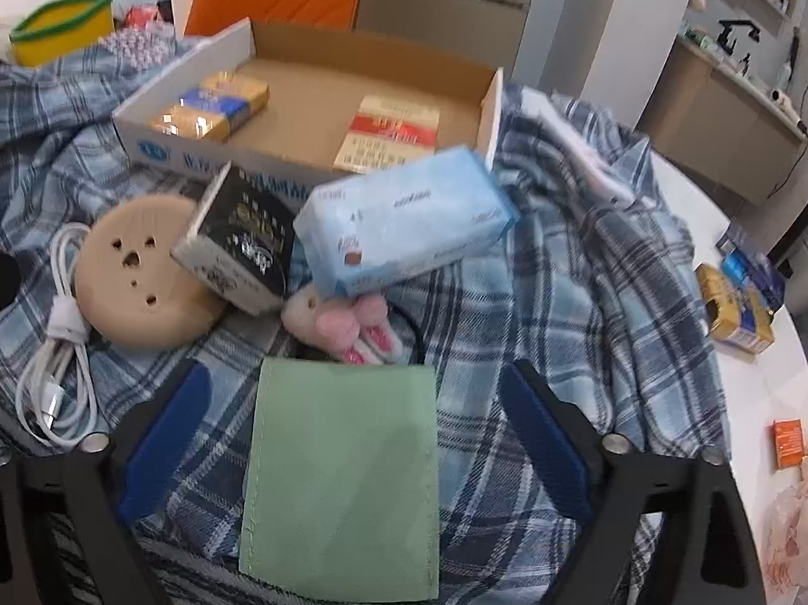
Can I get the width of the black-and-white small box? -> 4.8 cm
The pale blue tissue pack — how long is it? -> 8.2 cm
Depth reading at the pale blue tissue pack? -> 14.1 cm
